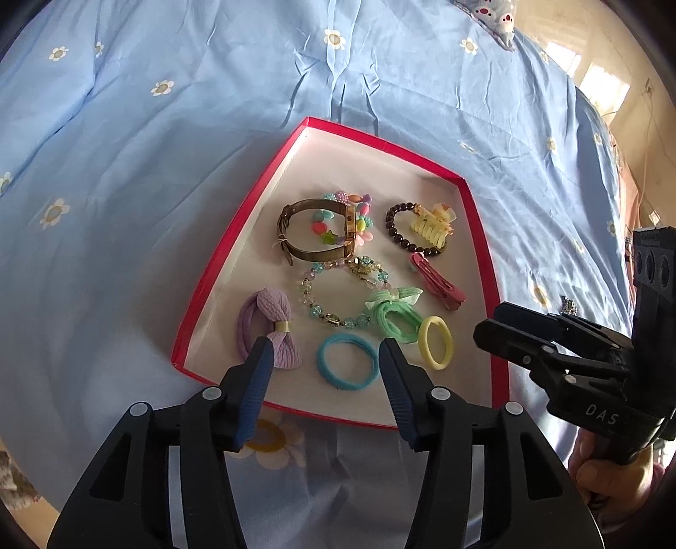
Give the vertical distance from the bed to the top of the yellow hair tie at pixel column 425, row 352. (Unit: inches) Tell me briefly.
It reaches 0.8 in.

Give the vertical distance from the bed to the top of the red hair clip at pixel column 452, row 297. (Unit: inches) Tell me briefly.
It reaches 0.8 in.

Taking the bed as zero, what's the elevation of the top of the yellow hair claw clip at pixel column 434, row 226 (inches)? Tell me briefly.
Its top is 1.3 in up.

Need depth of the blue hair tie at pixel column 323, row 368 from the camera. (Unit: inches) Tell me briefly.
Around 5.7 in.

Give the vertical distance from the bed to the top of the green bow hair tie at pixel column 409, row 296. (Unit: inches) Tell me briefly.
It reaches 1.1 in.

